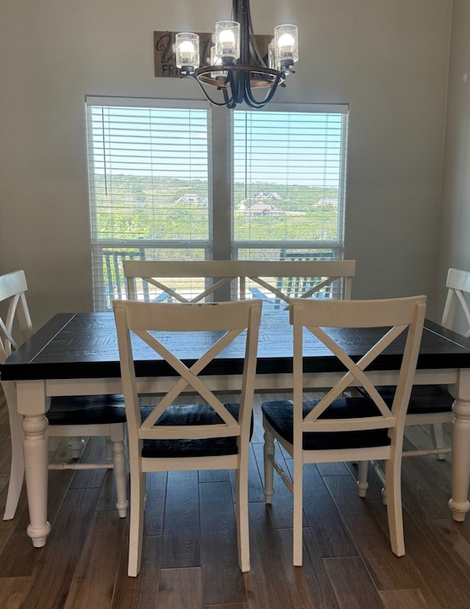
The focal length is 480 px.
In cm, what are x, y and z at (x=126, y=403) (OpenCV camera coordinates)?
(-36, 33, 164)

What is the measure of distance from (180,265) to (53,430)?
43.8 inches

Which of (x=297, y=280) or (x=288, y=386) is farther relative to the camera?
(x=297, y=280)

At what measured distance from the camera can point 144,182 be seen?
11.2ft

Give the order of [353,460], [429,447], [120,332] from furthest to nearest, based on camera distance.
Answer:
[429,447] > [353,460] > [120,332]

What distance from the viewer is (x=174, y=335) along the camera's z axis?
206 cm

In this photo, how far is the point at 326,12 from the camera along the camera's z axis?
10.8ft

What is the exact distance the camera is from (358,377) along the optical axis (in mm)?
1646

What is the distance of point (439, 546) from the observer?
1.86 m

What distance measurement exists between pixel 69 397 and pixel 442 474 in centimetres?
179

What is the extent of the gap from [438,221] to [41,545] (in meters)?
3.24

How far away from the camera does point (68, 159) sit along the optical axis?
3.34m

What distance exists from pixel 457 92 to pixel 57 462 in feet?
11.4

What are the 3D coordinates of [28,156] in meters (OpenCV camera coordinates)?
(-1.42, -1.01, 3.32)

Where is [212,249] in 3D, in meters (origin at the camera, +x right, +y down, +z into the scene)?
(-0.16, -0.41, 3.54)

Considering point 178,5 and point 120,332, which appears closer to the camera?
point 120,332

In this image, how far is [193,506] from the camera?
7.05 feet

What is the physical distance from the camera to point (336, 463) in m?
2.51

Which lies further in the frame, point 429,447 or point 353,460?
point 429,447

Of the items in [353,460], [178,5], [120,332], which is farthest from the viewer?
[178,5]

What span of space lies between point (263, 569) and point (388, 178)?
2782 millimetres

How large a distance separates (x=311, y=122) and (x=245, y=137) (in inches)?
19.4

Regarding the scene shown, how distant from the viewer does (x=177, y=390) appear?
1.63 meters
